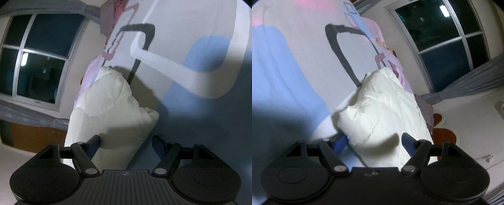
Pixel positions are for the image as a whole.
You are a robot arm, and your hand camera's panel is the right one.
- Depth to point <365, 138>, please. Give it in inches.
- That's 5.4 inches.
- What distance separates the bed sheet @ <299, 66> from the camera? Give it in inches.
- The depth is 5.0 inches.
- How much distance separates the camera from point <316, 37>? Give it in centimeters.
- I'd say 16.4 centimeters.
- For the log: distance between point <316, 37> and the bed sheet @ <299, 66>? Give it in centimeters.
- Approximately 7.9 centimeters.
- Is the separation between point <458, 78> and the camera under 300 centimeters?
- Yes
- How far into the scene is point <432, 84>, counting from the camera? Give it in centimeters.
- The camera is 187.6 centimeters from point <432, 84>.
